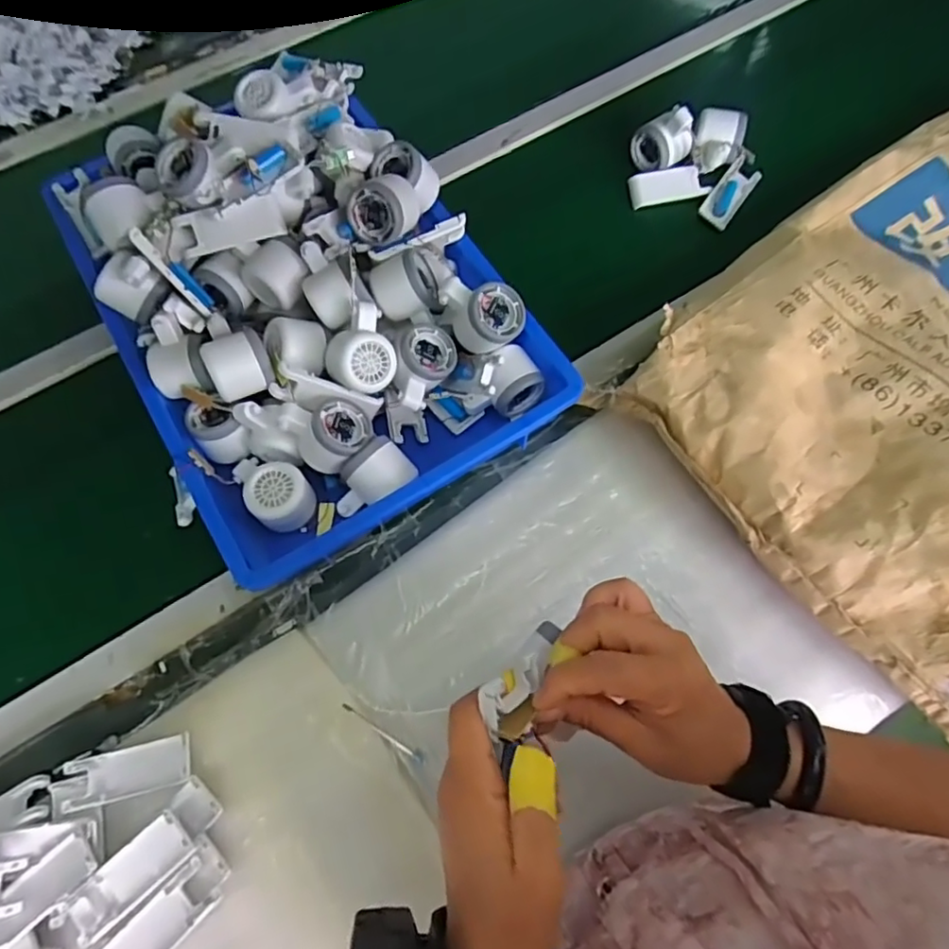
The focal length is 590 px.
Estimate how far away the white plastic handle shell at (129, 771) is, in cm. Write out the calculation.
Endpoints: (51, 794), (190, 753)
Physical size ≈ 12.3 cm
Size in the image = sqrt((190 - 51)^2 + (794 - 753)^2) = 145 px
Distance from the camera = focal length * physical size / size in the image = 590 * 12.3 / 145 = 50.0 cm
